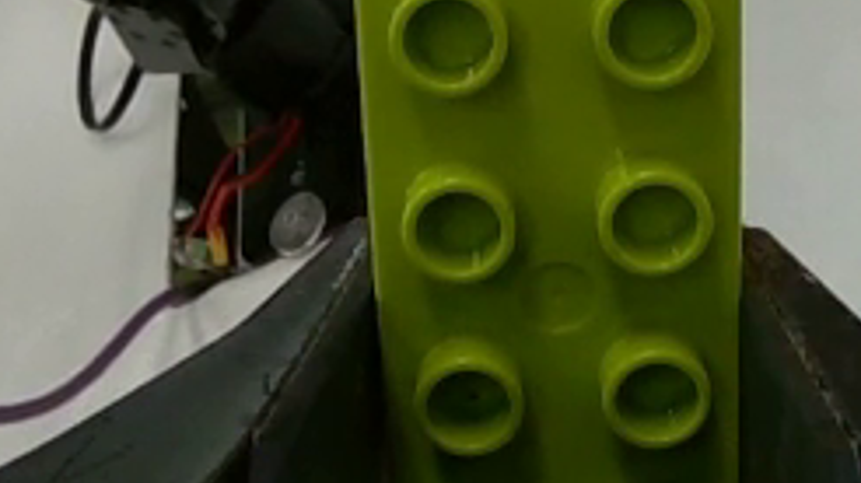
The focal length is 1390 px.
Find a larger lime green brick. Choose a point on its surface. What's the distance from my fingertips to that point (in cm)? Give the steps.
Where the fingertips would meet: at (559, 251), depth ≈ 14.9 cm
Larger lime green brick: at (551, 36), depth ≈ 11.1 cm
Forward = object depth - fingertip depth = 11.1 - 14.9 = -3.8 cm
Right of the fingertips ≈ -0.1 cm
Down from the fingertips ≈ -2.2 cm
Straight-line distance = √(forward² + right² + down²) = √((-3.8)² + (-0.1)² + (-2.2)²) = 4.4 cm
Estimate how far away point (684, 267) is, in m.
0.117
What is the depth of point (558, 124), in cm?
11.3
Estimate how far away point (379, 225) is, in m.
0.116
